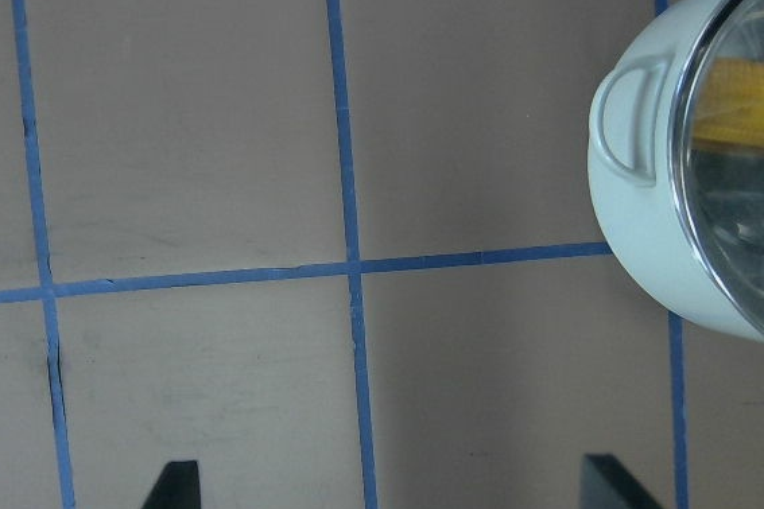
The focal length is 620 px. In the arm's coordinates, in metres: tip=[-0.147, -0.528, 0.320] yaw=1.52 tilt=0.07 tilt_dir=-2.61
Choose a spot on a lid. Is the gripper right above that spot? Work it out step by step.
Lid: at (717, 159)
Spot straight below the gripper: (370, 305)
Offset right in the picture ≈ 0.226 m
Offset up in the picture ≈ 0.104 m
Picture right, in the arm's axes = (cos(yaw), sin(yaw)) = (cos(1.52), sin(1.52)) = (0.051, 0.999)
Picture up, in the arm's axes = (-sin(yaw), cos(yaw)) = (-0.999, 0.051)
Move = offset right * picture right + offset up * picture up = 0.226 * (0.051, 0.999) + 0.104 * (-0.999, 0.051) = (-0.092, 0.231) m
Goal = tip + move = (-0.147, -0.528) + (-0.092, 0.231) = (-0.239, -0.297) m
Length of the move = sqrt((-0.092)^2 + 0.231^2) = 0.249 m
Lined up (within 0.02 m)? 0.249 >= 0.02, so no
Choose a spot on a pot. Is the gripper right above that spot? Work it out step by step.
Pot: at (675, 152)
Spot straight below the gripper: (370, 305)
Offset right in the picture ≈ 0.162 m
Offset up in the picture ≈ 0.100 m
Picture right, in the arm's axes = (cos(yaw), sin(yaw)) = (cos(1.52), sin(1.52)) = (0.051, 0.999)
Picture up, in the arm's axes = (-sin(yaw), cos(yaw)) = (-0.999, 0.051)
Move = offset right * picture right + offset up * picture up = 0.162 * (0.051, 0.999) + 0.100 * (-0.999, 0.051) = (-0.092, 0.167) m
Goal = tip + move = (-0.147, -0.528) + (-0.092, 0.167) = (-0.239, -0.361) m
Length of the move = sqrt((-0.092)^2 + 0.167^2) = 0.191 m
Lined up (within 0.02 m)? 0.191 >= 0.02, so no
